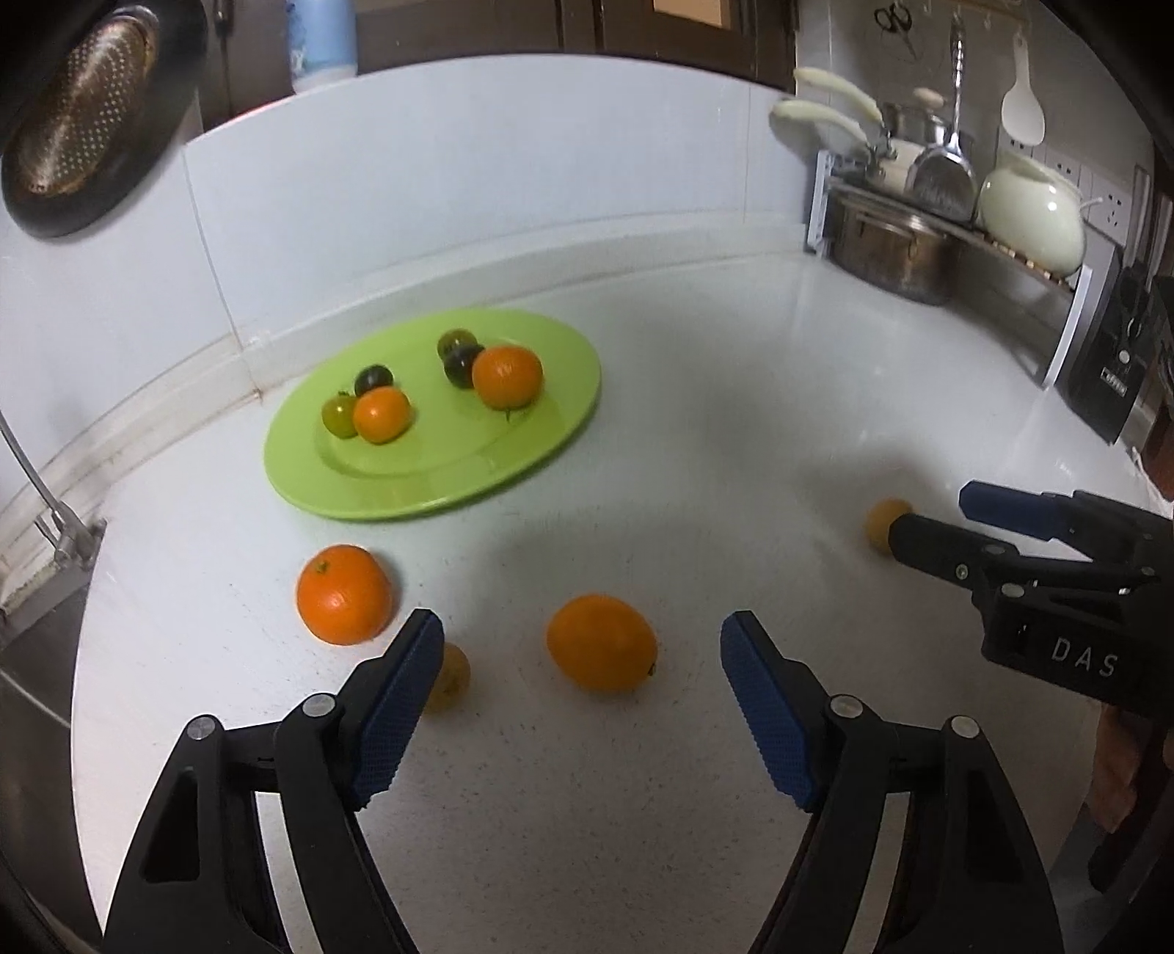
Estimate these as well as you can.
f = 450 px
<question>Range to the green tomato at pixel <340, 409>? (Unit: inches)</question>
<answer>In camera coordinates, the green tomato at pixel <340, 409> has a depth of 9.3 in.</answer>
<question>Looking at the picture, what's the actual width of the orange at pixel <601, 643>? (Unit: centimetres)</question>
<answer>The width across the orange at pixel <601, 643> works out to 3.5 cm.</answer>
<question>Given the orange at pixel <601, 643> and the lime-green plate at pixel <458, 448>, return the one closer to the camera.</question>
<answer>When the orange at pixel <601, 643> and the lime-green plate at pixel <458, 448> are compared by distance to the camera, the closer is the orange.</answer>
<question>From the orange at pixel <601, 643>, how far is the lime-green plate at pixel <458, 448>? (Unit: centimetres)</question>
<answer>Straight-line distance, the orange at pixel <601, 643> to the lime-green plate at pixel <458, 448>: 14.5 cm.</answer>
